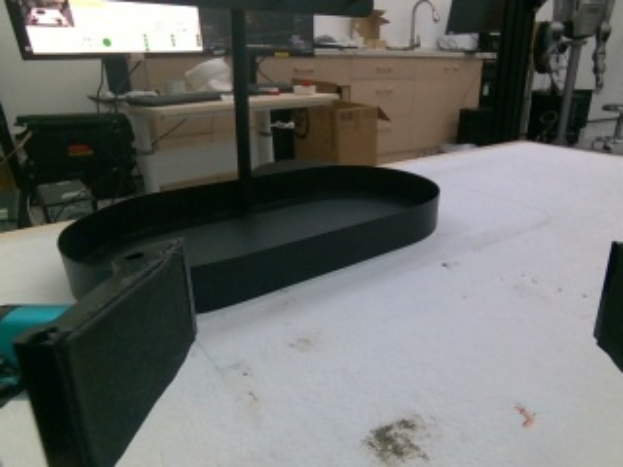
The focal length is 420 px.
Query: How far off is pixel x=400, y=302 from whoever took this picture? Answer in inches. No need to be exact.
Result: 10
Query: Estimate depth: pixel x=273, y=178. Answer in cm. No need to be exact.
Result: 42
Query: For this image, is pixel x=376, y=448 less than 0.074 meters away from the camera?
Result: No.
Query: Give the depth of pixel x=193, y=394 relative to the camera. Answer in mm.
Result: 192
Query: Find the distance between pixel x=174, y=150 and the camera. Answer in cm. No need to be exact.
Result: 191
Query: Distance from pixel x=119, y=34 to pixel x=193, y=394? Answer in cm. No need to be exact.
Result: 165
